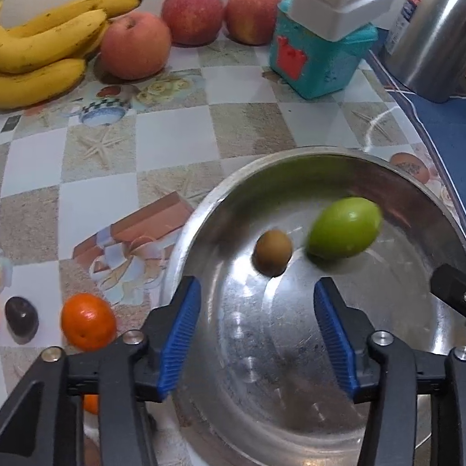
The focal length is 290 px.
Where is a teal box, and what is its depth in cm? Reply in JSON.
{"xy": [320, 60], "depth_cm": 22.4}
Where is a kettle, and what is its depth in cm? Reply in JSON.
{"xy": [455, 27], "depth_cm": 23.3}
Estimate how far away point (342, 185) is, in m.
0.214
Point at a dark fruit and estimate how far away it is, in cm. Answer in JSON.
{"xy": [21, 320], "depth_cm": 12.9}
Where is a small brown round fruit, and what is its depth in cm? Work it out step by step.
Pixel: (273, 252)
Endpoints: (255, 244), (289, 261)
Size in the image = √((289 - 255)² + (261 - 244)²) = 38 px
Physical size ≈ 2.4 cm
Depth = focal length × physical size / size in the image = 290 × 2.4 / 38 = 18.3 cm
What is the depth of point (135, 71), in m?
0.232
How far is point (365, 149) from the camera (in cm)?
25.2
